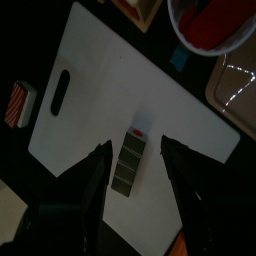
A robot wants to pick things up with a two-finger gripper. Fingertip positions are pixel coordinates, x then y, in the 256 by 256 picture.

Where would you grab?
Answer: [[10, 92], [34, 118]]

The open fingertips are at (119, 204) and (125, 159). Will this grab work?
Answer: No

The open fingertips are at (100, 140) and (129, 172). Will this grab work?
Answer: No

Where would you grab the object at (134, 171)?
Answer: [[116, 151], [144, 167]]

